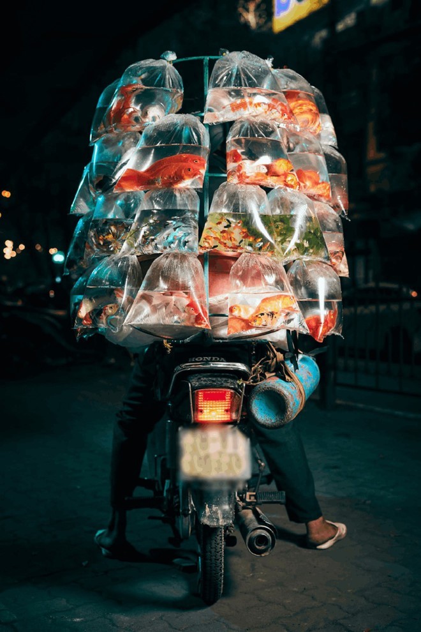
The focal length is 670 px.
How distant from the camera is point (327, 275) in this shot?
3365mm

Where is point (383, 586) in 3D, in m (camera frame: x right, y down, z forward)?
(0.82, 1.28, 3.18)

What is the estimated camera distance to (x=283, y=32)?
28047 mm

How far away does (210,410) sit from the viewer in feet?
9.36

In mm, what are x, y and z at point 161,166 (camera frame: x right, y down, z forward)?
(-226, -690, 3119)

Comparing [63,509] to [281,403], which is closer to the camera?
[281,403]

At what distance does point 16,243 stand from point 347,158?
16.1 m

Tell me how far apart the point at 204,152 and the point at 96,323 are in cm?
98

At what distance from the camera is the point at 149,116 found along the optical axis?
3.35 m

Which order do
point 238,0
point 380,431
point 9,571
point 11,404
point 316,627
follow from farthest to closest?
point 238,0
point 11,404
point 380,431
point 9,571
point 316,627

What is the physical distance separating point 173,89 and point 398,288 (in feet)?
15.8

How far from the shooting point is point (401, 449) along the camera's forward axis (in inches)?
227

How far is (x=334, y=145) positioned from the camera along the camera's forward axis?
3.95 metres

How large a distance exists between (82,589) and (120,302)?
1379 mm

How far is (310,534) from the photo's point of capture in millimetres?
3619

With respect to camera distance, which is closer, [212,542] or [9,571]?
[212,542]

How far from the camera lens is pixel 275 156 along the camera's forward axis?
313 cm

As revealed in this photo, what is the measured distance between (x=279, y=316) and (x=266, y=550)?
102cm

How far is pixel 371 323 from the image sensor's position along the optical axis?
461 inches

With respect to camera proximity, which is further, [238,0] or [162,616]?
[238,0]

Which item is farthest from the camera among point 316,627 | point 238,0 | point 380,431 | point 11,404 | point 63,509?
point 238,0

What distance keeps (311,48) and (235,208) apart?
2578 centimetres

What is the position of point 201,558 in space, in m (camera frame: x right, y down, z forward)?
(-0.04, 1.05, 2.91)
